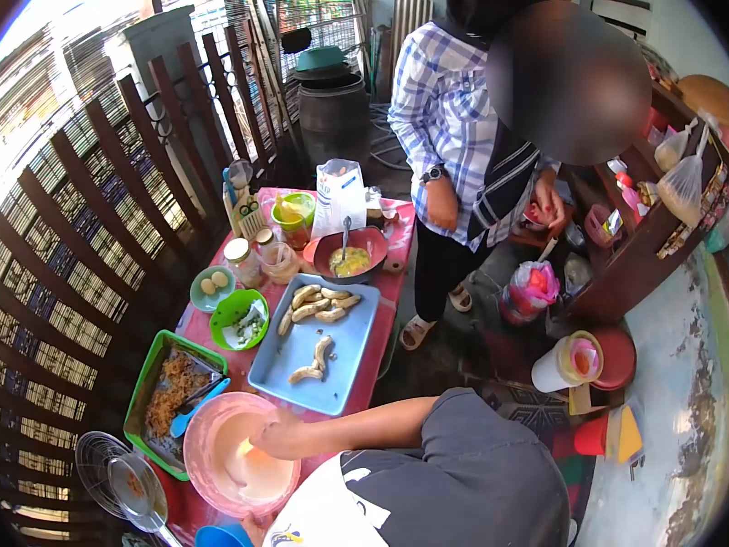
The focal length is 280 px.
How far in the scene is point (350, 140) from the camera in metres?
1.950

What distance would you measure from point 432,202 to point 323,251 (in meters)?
0.309

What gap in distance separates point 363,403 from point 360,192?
51.9 cm

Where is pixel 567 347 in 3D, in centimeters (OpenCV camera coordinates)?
(89.6, 32.4, 96.4)

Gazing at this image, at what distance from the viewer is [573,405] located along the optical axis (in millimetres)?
1031

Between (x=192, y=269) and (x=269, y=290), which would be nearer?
(x=269, y=290)

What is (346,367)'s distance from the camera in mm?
608

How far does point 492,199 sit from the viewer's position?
0.605 m

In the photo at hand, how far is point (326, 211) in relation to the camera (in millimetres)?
727

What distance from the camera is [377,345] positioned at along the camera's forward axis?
2.021ft

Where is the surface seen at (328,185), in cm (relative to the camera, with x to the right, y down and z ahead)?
(-8.6, -21.4, 65.4)

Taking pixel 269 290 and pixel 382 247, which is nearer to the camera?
pixel 382 247

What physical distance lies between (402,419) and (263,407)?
0.898 ft

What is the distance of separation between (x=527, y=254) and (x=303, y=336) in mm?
1519

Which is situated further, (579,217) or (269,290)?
(579,217)

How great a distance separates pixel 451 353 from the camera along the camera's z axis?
1.305m

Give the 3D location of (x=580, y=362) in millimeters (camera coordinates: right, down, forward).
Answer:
(951, 388, 911)

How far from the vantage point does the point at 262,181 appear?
1.660 meters

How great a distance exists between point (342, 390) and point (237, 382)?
0.280 meters

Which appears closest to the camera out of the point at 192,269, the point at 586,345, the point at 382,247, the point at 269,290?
the point at 382,247

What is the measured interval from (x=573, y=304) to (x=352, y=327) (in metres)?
1.107

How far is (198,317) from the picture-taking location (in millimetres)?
693

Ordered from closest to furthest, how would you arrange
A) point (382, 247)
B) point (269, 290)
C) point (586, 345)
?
point (382, 247) → point (269, 290) → point (586, 345)
